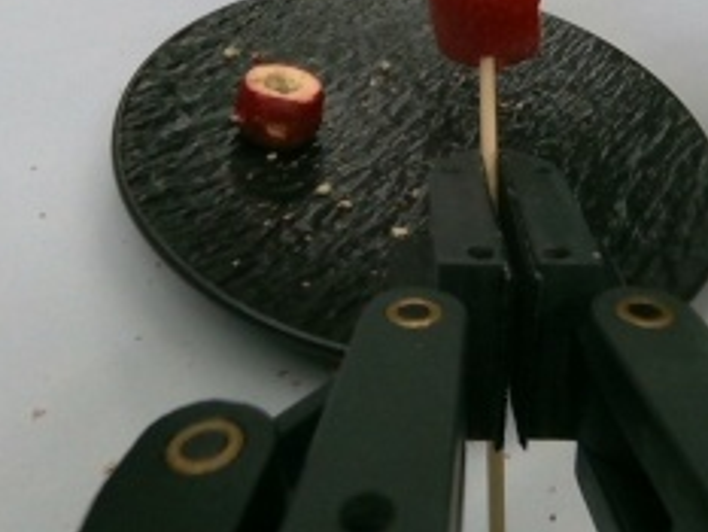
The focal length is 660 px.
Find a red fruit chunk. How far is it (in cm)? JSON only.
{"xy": [281, 89], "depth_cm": 22.7}
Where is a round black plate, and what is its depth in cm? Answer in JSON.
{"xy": [278, 223], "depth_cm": 19.8}
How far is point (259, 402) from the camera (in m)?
0.167
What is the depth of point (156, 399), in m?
0.164
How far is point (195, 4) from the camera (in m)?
0.315
